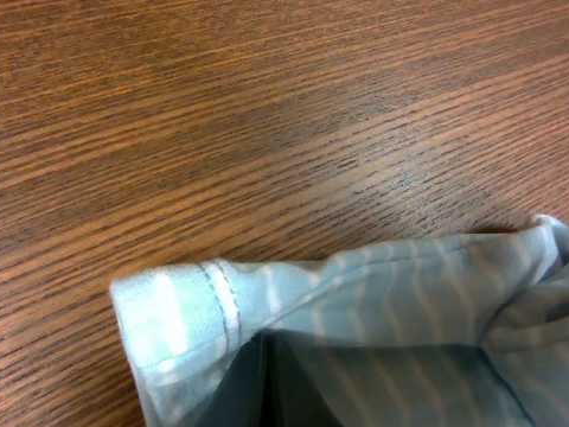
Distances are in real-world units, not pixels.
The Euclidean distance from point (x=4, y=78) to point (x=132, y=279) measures 5.5 cm.
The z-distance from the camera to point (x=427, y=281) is 11.8 cm.
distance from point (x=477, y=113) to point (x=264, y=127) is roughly 8.1 cm
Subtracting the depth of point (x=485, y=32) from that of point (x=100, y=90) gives -5.2 cm.
